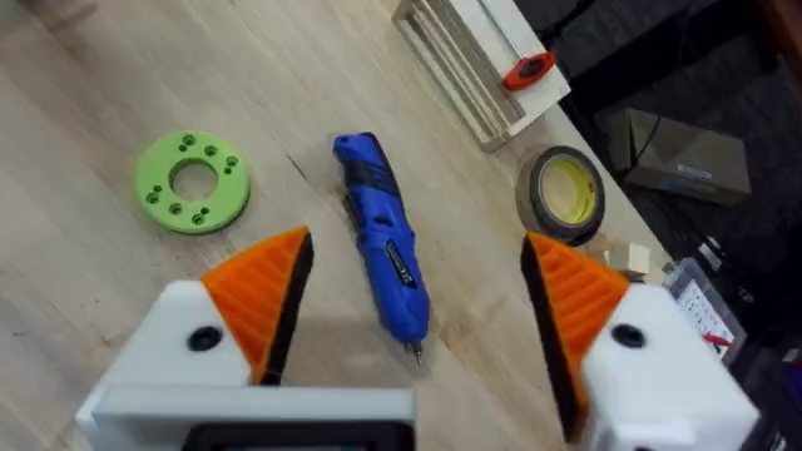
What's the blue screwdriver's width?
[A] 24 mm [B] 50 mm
[B]
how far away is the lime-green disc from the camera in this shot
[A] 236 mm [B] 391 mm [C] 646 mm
[B]
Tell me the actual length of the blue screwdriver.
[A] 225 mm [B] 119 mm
[A]
